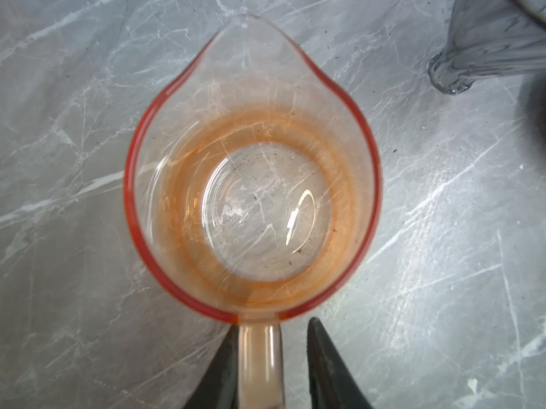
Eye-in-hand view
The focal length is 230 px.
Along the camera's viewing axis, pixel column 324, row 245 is 15.0 cm out.
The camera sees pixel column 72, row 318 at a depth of 14.7 cm.
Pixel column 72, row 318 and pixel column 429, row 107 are 27.0 cm apart.
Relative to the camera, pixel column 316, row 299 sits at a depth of 14.5 cm.
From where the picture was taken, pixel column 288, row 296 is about 14.5 cm away.
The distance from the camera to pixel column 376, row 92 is 16.1 cm.
